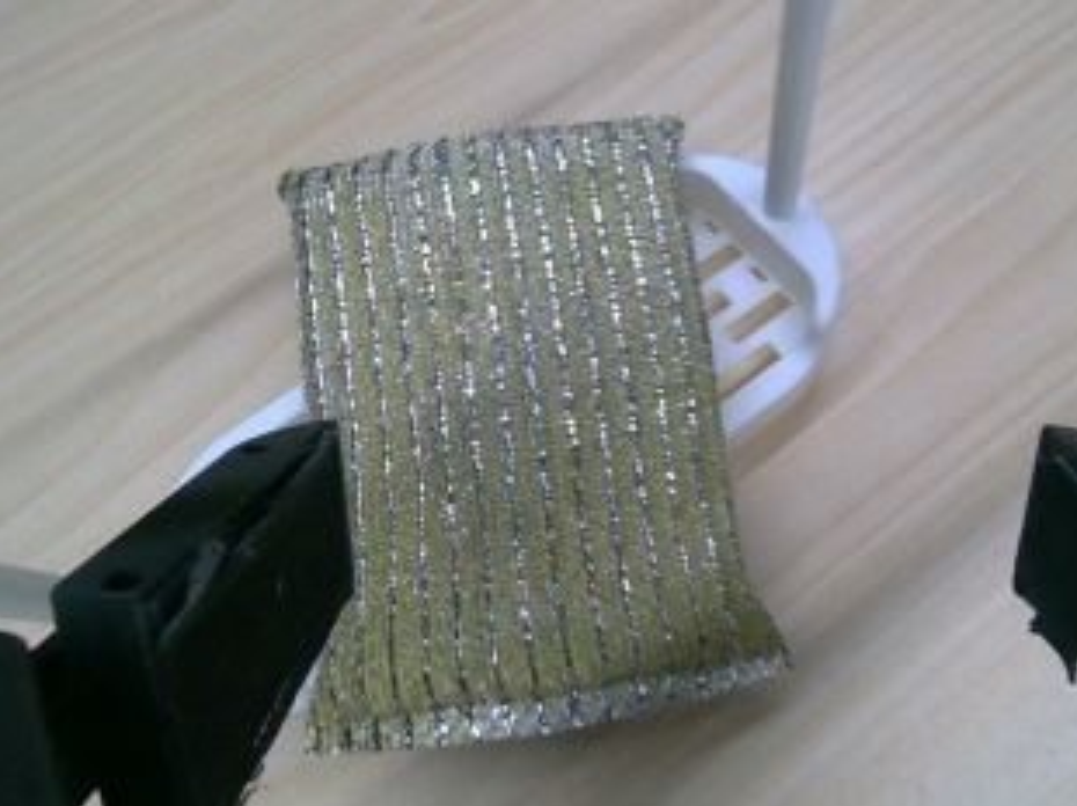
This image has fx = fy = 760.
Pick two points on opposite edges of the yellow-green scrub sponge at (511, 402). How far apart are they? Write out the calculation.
Physical size ~ 12.9 cm
Endpoints: (478, 138), (552, 727)
Apparent size = sqrt((552 - 478)**2 + (727 - 138)**2) = 594 px
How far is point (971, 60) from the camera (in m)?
0.21
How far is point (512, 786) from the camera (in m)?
0.16
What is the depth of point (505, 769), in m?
0.16
